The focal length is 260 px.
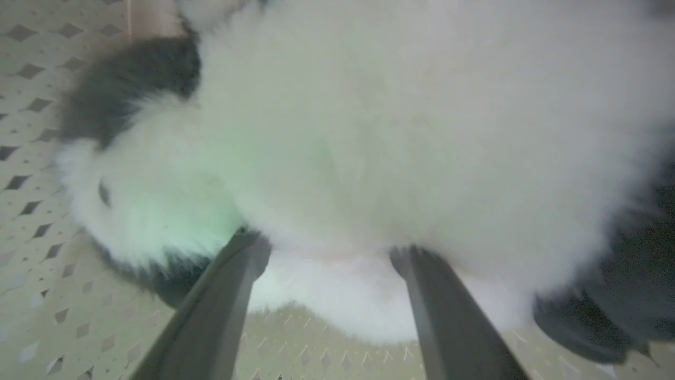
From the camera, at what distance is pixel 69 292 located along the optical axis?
0.119 m

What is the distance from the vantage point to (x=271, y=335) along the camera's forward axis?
158 mm

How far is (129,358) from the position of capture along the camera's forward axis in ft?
0.404

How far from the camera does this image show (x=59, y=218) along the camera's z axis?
4.64 inches

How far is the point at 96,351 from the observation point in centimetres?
11.7

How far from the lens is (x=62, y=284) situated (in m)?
0.118

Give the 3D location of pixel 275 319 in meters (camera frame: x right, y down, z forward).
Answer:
(-0.038, 0.086, 0.166)

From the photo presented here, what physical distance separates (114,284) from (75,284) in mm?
17

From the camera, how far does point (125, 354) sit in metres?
0.123

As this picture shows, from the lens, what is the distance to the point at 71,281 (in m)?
0.121

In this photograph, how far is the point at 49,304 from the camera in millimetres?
112

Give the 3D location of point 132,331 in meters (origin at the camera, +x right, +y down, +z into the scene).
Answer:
(-0.105, 0.075, 0.129)

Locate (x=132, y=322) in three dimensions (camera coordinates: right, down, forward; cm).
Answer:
(-10.6, 7.2, 13.2)
